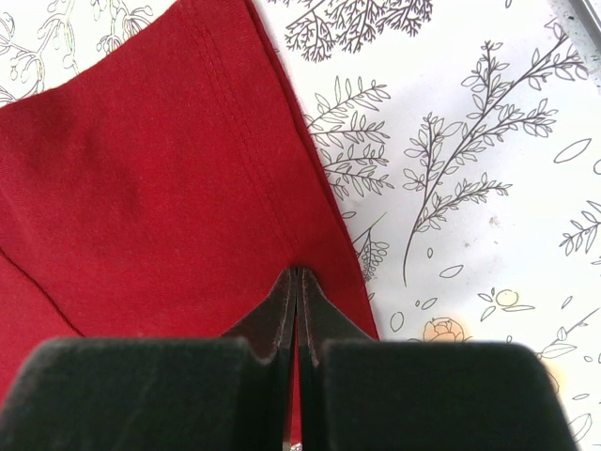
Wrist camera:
Need the camera-distance difference: the spot at 160,118 minus the spot at 560,19. Report lengths in centimetres. Number only.
3.1
Need the camera-distance difference: the spot at 392,168 minus the spot at 30,426. Report lengths in centimetres. Number only.
10.2
depth from camera for the spot at 220,187
Report lengths in centimetres. Number only.
14.4
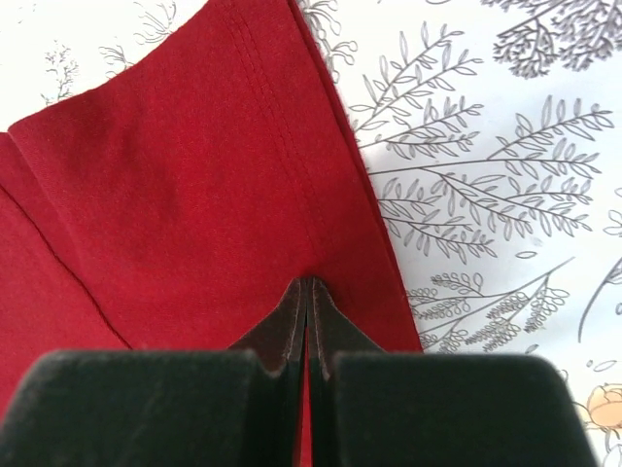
Need the camera-distance difference: the spot at 273,305 minus the spot at 309,163. Report lengths in centimetres. Number only.
2.4
Need the camera-distance difference: the spot at 239,200 minus the spot at 507,21. Report lengths in centimetres. Number only.
3.7
depth from camera for the spot at 355,187
Report lengths in centimetres. Number only.
13.3
